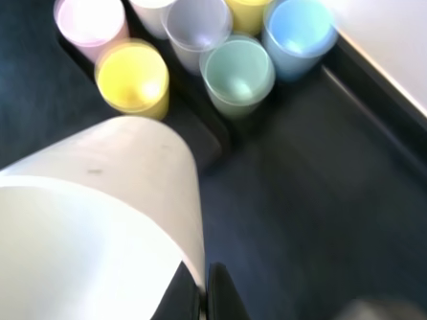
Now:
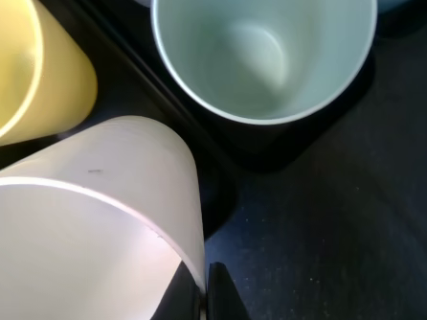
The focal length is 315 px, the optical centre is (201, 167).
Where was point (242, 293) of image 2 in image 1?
[229, 199]
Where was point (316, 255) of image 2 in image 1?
[266, 180]
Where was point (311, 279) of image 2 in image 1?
[264, 193]
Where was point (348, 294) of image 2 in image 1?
[283, 202]
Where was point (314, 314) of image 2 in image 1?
[266, 212]
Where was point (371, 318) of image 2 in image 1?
[296, 215]
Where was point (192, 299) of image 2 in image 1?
on the gripper
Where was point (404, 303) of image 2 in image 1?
[312, 207]
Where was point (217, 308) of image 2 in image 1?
on the gripper
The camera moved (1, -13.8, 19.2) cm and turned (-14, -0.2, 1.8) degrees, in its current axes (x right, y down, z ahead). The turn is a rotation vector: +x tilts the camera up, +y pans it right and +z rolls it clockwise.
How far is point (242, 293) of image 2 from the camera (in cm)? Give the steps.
Match in image 1: (229, 199)
Lens distortion: small
Without the rotation = (229, 199) rotated by (14, 0.2, -1.8) degrees = (230, 121)
Shift in y = 121 - 293 = -172 px
Pixels from centre = 121 - 167 = -46 px
Depth = (focal length * move down - pixels from centre * move ahead) / shift = (315 * (-13.8) - (-46) * 19.2) / (-172) = (-4347 - (-883.2)) / (-172) = -3463.8 / (-172) = 20.1 cm
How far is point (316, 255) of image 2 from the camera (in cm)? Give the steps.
Match in image 1: (266, 180)
Lens distortion: small
Without the rotation = (266, 180) rotated by (14, 0.2, -1.8) degrees = (268, 100)
Shift in y = 100 - 255 = -155 px
Pixels from centre = 100 - 167 = -67 px
Depth = (focal length * move down - pixels from centre * move ahead) / shift = (315 * (-13.8) - (-67) * 19.2) / (-155) = (-4347 - (-1286.4)) / (-155) = -3060.6 / (-155) = 19.7 cm
